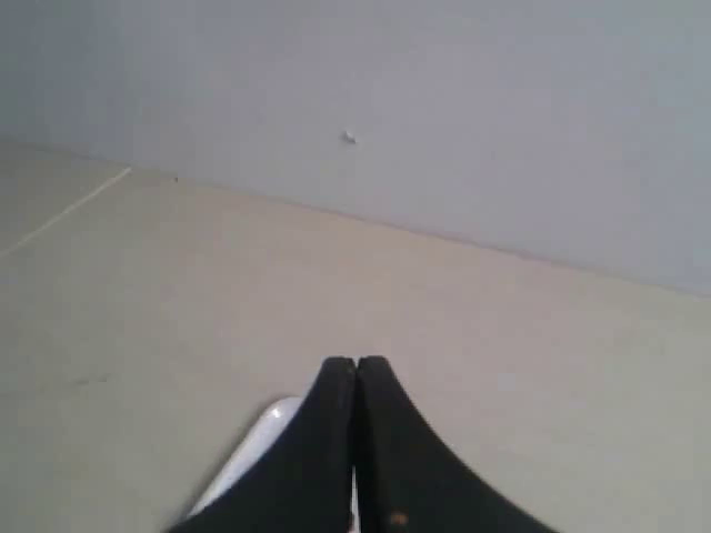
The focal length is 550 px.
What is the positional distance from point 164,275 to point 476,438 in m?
0.470

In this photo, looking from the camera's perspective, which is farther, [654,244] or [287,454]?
[654,244]

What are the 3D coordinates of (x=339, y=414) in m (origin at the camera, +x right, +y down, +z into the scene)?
(-0.002, 0.028, 0.091)

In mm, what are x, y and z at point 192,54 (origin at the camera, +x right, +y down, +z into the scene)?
(-216, -255, 740)

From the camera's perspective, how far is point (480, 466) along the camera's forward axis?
453mm

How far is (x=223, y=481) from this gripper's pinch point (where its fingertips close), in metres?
0.413

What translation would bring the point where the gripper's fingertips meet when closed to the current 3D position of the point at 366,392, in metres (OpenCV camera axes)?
(0.003, -0.005, -0.022)

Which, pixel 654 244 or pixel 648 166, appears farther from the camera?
pixel 654 244

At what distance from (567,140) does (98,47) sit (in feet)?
2.347

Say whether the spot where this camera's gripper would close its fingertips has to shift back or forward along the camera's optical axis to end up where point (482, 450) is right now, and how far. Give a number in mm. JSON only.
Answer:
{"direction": "forward", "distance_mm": 343}

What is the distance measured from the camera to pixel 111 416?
1.861ft

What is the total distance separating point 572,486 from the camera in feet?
1.400

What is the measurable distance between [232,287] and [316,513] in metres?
0.655

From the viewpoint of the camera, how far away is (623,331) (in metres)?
0.534

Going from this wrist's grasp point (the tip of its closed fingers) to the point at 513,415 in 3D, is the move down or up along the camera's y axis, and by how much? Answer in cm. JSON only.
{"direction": "down", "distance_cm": 11.9}

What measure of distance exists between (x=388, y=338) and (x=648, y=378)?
0.243 meters

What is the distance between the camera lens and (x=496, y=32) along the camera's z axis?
0.479m

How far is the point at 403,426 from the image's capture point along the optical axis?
0.284 ft

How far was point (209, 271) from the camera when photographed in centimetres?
73.6

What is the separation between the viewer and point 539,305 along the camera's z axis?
580 mm

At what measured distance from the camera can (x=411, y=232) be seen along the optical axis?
711 mm

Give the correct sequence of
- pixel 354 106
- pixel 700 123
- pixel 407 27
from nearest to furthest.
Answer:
pixel 700 123 < pixel 407 27 < pixel 354 106

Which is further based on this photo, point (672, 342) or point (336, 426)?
point (672, 342)

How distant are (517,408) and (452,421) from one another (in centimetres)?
5.8

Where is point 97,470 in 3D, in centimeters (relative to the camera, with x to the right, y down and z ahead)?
(-24.0, 21.2, 51.8)

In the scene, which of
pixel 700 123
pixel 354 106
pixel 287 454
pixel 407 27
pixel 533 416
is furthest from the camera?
pixel 354 106

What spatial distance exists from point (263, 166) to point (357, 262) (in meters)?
0.221
